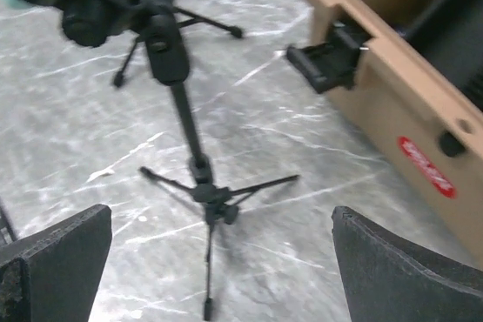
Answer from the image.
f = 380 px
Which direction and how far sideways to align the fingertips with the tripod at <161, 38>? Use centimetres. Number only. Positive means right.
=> -2.7
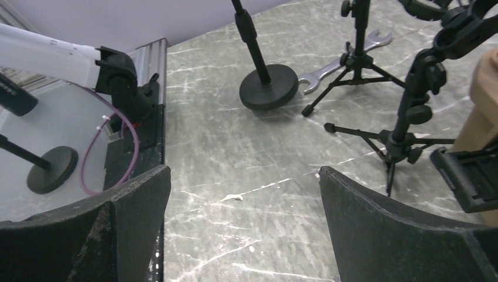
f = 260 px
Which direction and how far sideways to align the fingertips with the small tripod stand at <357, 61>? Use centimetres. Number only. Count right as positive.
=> 17.1
